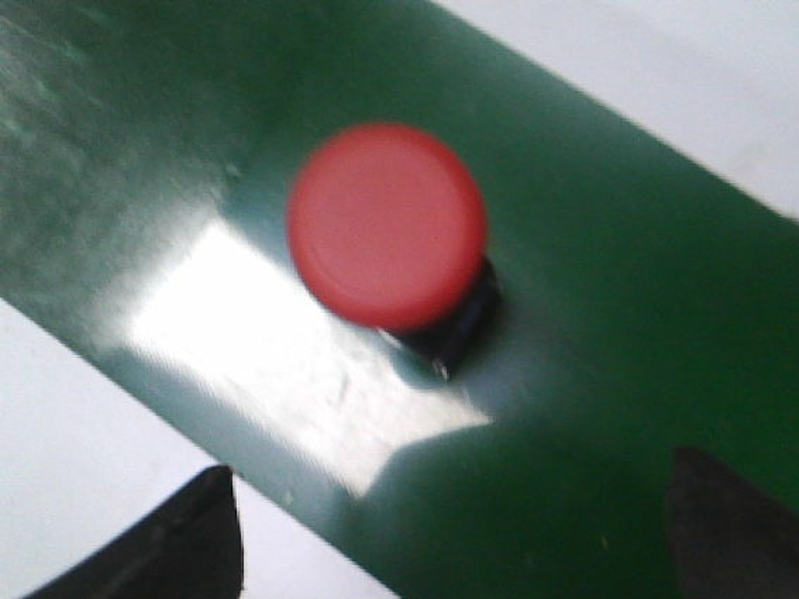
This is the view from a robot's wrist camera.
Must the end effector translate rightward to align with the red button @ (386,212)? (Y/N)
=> N
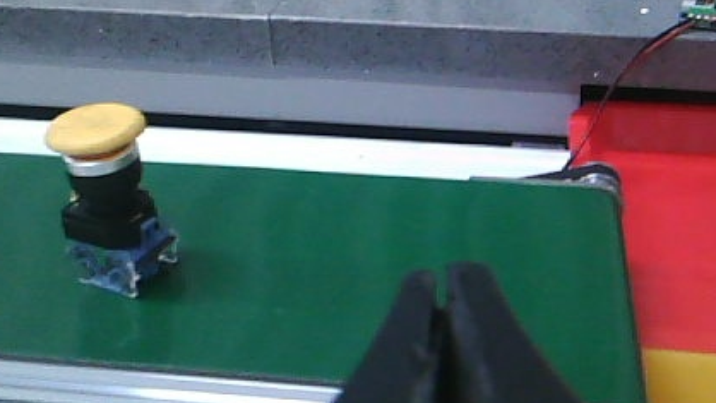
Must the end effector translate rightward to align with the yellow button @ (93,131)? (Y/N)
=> N
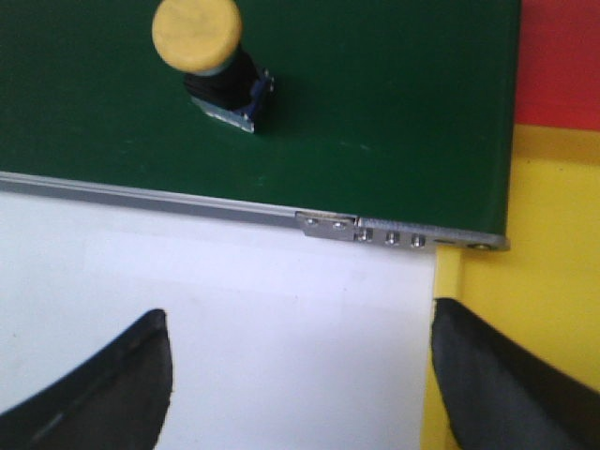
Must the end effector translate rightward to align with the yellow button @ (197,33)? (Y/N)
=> N
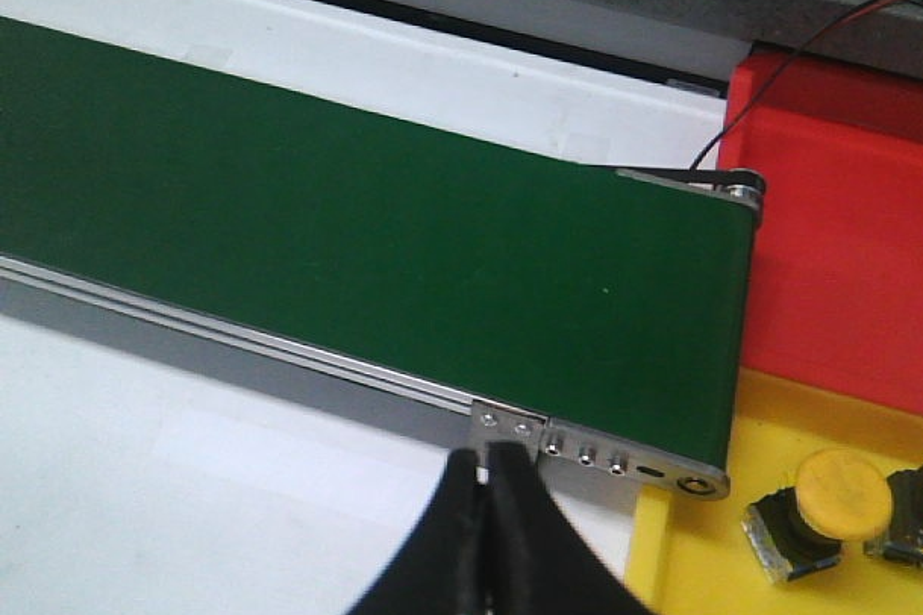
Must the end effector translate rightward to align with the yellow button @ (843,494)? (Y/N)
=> Y
